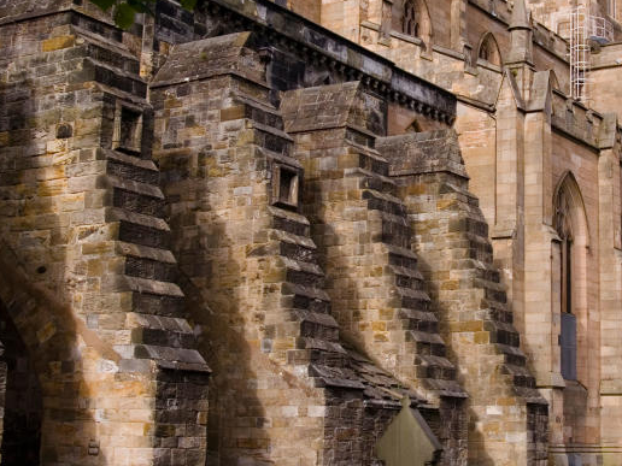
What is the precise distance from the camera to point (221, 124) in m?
21.1

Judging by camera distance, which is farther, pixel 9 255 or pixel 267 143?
pixel 267 143

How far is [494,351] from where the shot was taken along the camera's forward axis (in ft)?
85.1

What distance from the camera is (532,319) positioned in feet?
99.4

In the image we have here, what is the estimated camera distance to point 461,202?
26762mm

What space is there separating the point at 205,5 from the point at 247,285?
6.18 meters

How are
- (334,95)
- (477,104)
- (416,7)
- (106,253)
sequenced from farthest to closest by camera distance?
(416,7) > (477,104) > (334,95) > (106,253)

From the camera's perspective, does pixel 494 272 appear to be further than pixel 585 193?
No

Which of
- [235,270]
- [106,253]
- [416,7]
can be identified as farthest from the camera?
[416,7]

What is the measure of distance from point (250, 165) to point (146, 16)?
4.02 m

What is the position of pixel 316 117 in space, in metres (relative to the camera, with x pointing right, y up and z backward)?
(0.11, 2.21, -24.76)

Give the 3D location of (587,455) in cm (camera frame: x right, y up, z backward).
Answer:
(709, -570, -3333)

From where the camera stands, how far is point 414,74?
103 ft

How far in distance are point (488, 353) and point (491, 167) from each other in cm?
654

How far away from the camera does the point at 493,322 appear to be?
2622 centimetres

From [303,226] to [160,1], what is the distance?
5.04 metres

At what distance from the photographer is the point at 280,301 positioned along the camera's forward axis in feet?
65.1

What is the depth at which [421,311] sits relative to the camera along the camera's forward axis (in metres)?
23.9

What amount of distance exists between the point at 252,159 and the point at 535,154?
40.0ft

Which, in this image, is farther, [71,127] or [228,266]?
[228,266]

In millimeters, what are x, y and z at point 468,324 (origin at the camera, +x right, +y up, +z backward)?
(3184, -1847, -26297)

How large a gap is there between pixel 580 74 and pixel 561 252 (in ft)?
48.7

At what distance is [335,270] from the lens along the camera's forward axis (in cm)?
2409
